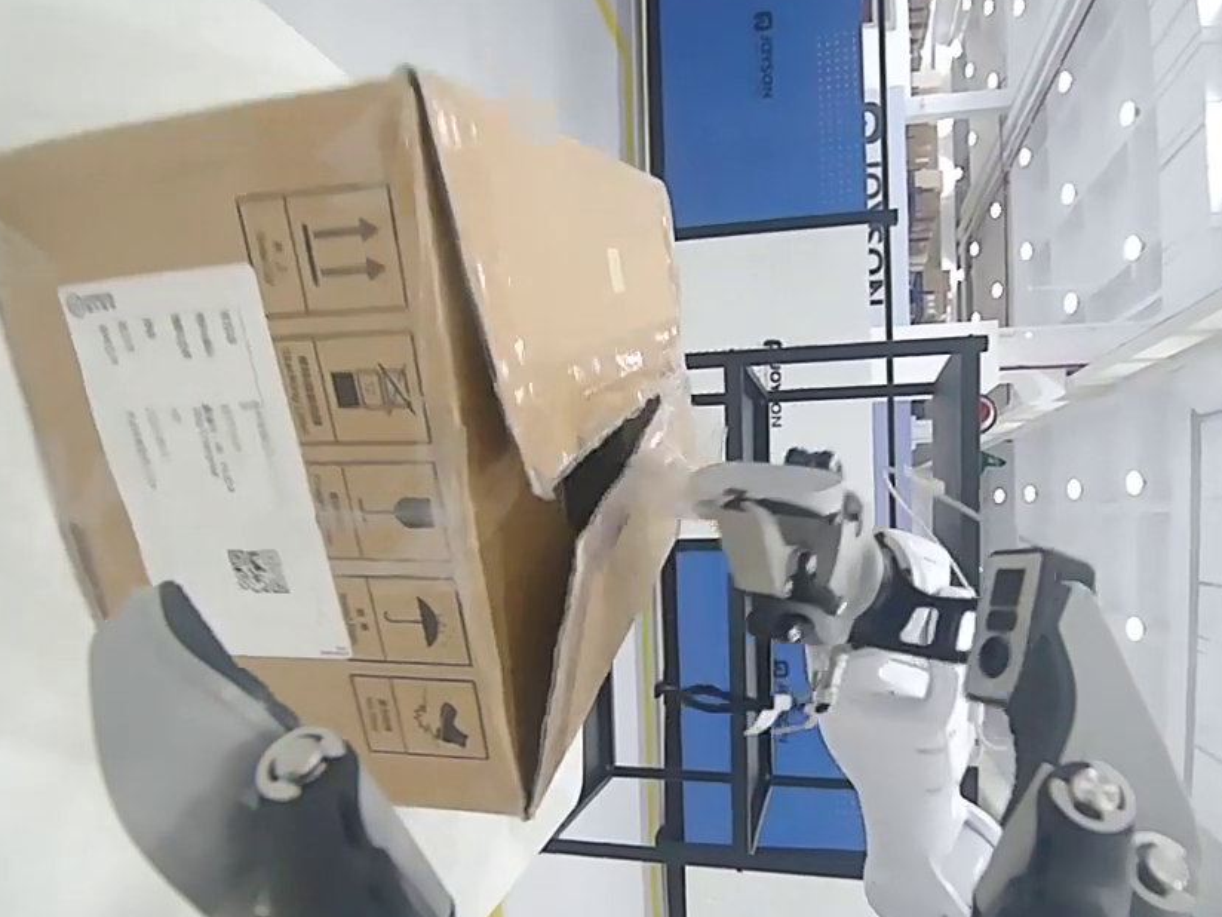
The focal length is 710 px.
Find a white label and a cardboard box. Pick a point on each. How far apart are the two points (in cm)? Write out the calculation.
White label: pixel (175, 355), depth ~ 20.6 cm
Cardboard box: pixel (353, 371), depth ~ 19.8 cm
Offset across the image ~ 6.0 cm
Depth offset = 20.6 - 19.8 = 0.8 cm
Distance = sqrt(offset across the image**2 + depth offset**2) = sqrt(6.0**2 + 0.8**2) = 6.1 cm
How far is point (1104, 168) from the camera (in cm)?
466.6
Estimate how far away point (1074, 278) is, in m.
5.130
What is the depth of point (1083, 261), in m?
5.052
